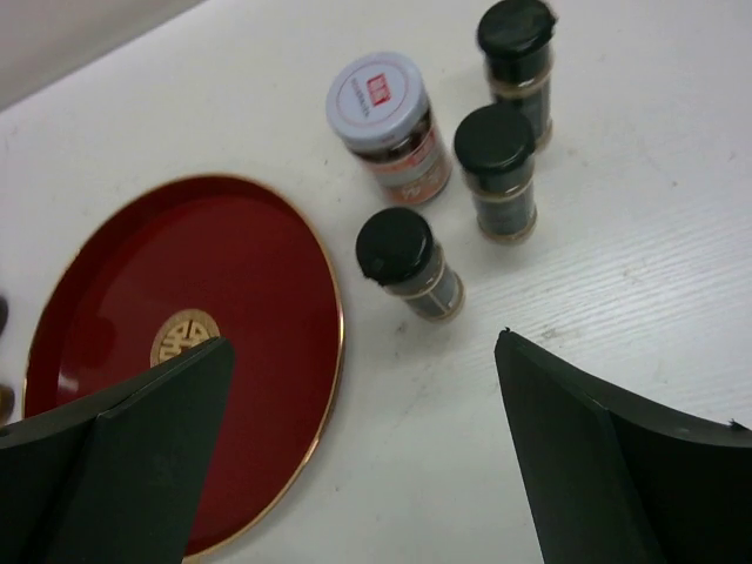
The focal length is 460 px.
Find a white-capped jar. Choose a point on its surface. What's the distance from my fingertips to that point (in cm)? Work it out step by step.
Where the fingertips would meet: pixel (362, 346), depth ≈ 14.9 cm
White-capped jar: pixel (380, 114), depth ≈ 27.0 cm
Ahead = object depth - fingertip depth = 27.0 - 14.9 = 12.1 cm
Right of the fingertips ≈ 0.6 cm
Down from the fingertips ≈ -12.0 cm
Total distance = sqrt(ahead^2 + right^2 + down^2) = sqrt(12.1^2 + 0.6^2 + (-12.0)^2) = 17.1 cm
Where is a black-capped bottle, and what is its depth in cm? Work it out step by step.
Position in the image: (401, 255)
Edges: (381, 285), (442, 249)
Size in the image = sqrt((442 - 381)^2 + (285 - 249)^2) = 71 px
True size ≈ 3.7 cm
Depth = focal length * true size / size in the image = 460 * 3.7 / 71 = 24.0 cm
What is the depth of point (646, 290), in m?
0.284
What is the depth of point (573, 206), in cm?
31.4
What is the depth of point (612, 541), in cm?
7.6
